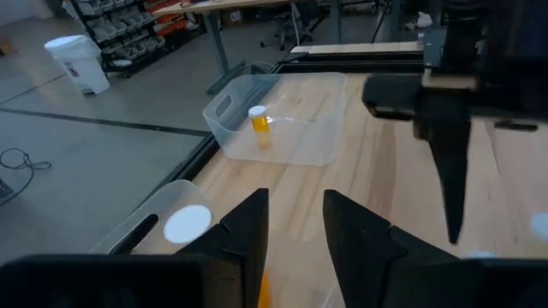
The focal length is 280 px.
The camera is separated from pixel column 210, row 79 by 3.21 m.
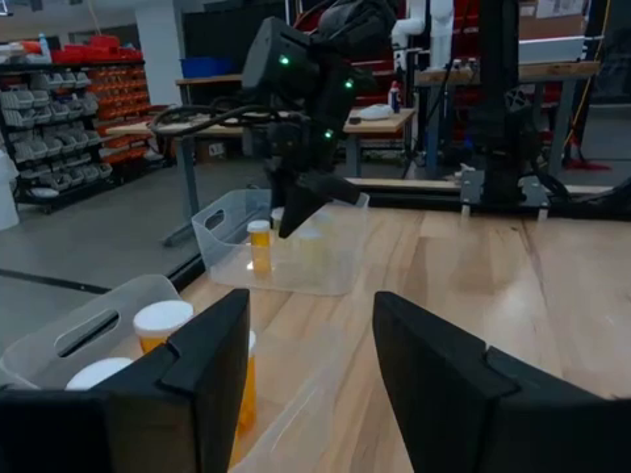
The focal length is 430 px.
The camera is separated from pixel column 187, row 158 by 3.18 m.
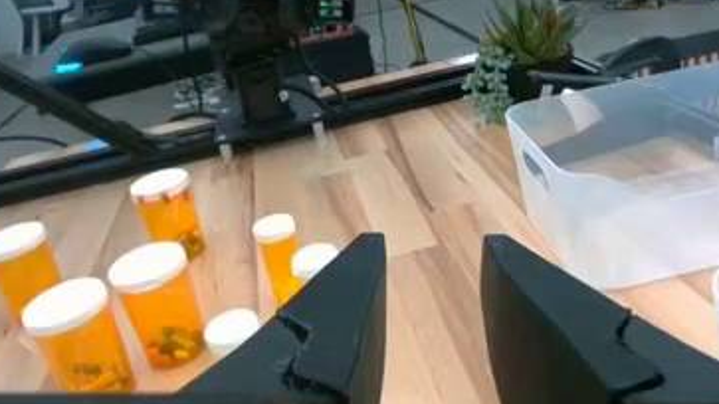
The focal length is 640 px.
The camera is separated from pixel column 716, row 155 by 0.49 m.
